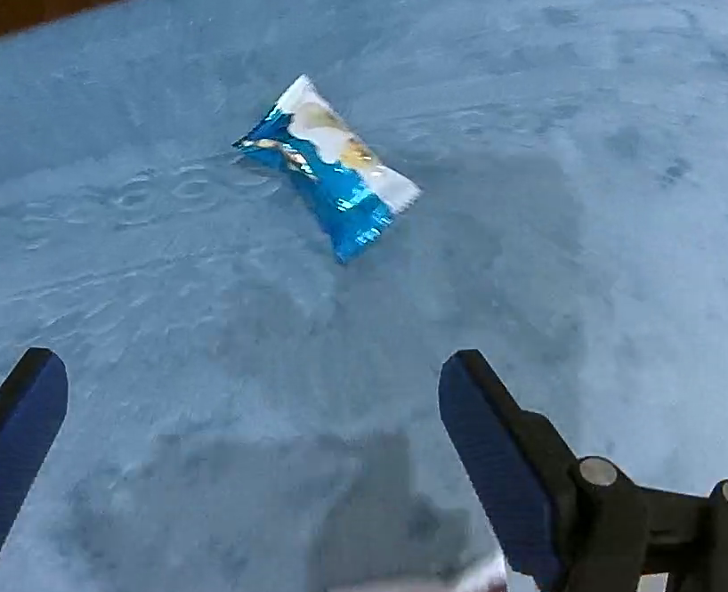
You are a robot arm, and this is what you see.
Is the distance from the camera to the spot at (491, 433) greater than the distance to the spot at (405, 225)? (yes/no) no
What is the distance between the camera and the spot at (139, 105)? 24.9 centimeters
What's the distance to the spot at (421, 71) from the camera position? 27.2 centimeters
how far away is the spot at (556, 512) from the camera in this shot 7.6 centimeters
